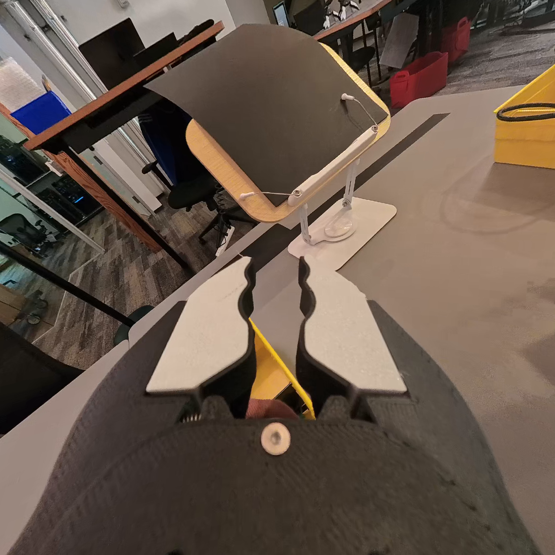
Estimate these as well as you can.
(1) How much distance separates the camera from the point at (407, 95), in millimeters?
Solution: 2277 millimeters.
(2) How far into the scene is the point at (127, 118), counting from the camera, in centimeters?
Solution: 130.1 centimeters.
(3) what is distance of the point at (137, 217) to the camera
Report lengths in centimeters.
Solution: 176.9 centimeters.
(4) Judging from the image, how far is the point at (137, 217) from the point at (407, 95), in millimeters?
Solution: 2734 millimeters.
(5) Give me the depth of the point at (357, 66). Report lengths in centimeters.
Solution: 228.9 centimeters.
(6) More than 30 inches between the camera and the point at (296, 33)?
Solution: No.
